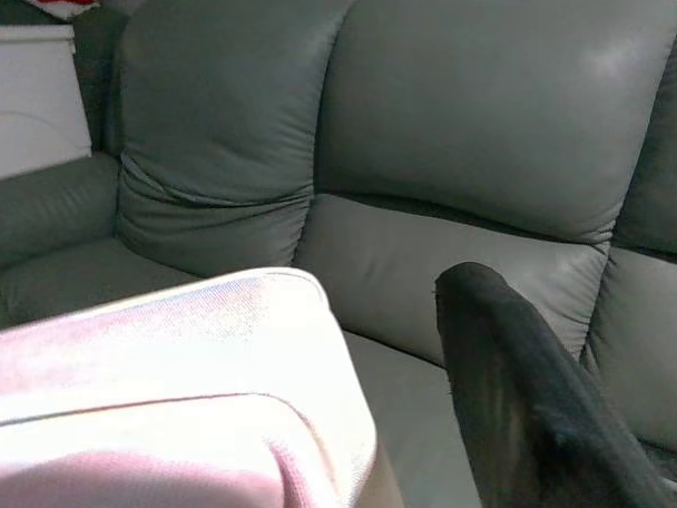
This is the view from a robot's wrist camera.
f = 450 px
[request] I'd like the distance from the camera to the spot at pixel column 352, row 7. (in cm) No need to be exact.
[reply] 77 cm
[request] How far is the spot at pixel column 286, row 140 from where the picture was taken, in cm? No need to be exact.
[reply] 83 cm
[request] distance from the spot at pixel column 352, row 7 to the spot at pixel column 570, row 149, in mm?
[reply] 441 mm
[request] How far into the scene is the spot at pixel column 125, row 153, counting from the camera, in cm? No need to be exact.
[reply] 96 cm
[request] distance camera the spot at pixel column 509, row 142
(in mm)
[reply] 635 mm
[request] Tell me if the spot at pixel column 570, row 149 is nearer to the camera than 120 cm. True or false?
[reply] true
